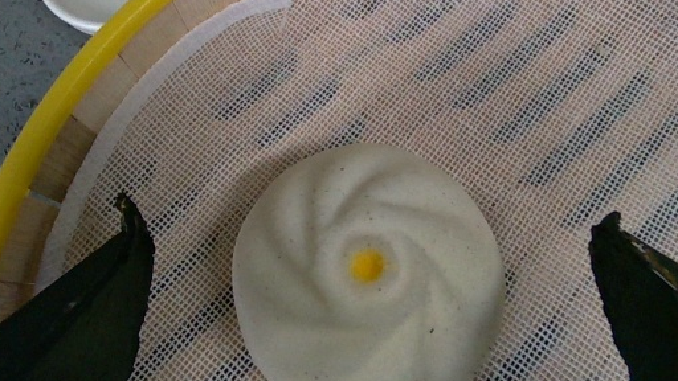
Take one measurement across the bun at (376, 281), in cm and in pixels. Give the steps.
Real size ≈ 5.4 cm
Edge pixels: (236, 312), (501, 255)
Apparent size = √((501 - 236)² + (312 - 255)²) = 271 px
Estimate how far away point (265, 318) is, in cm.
10.0
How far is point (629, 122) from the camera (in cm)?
13.8
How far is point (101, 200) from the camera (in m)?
0.118
